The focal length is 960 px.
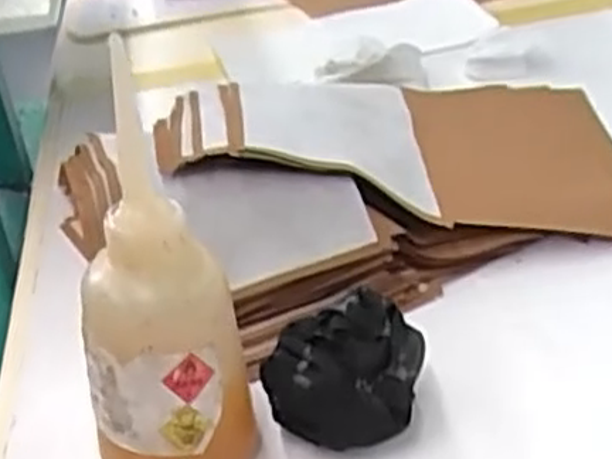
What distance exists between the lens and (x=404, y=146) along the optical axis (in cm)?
56.0

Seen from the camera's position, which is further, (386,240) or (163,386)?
(386,240)

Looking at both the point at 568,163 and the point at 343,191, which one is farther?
the point at 568,163

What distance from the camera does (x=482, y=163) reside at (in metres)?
0.713

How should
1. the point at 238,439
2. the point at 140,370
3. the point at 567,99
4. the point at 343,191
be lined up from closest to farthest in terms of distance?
the point at 140,370
the point at 238,439
the point at 343,191
the point at 567,99

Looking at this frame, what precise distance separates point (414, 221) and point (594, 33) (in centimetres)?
32.0

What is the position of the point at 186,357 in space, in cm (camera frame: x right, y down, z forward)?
(-4.4, 4.7, 35.3)

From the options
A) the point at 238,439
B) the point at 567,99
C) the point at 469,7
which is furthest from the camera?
the point at 469,7

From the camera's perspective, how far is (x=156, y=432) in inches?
14.37

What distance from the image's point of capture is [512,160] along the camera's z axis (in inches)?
27.63

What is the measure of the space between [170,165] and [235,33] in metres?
0.415

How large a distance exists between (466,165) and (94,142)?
0.967 feet

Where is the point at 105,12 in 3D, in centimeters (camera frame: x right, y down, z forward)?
(-20.4, -22.1, 95.6)

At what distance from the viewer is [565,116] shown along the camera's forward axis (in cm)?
68.2

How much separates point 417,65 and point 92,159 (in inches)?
10.96

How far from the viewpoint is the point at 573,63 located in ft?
2.351

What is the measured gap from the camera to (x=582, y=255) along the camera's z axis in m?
0.504

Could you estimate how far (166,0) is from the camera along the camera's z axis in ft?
3.103

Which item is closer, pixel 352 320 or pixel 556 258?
pixel 352 320

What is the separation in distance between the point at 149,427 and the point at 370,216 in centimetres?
16.8

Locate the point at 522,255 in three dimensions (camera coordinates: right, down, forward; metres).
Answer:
(0.111, 0.013, 0.504)

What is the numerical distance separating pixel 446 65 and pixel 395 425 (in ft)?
1.390

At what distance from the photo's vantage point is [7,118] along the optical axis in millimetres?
865
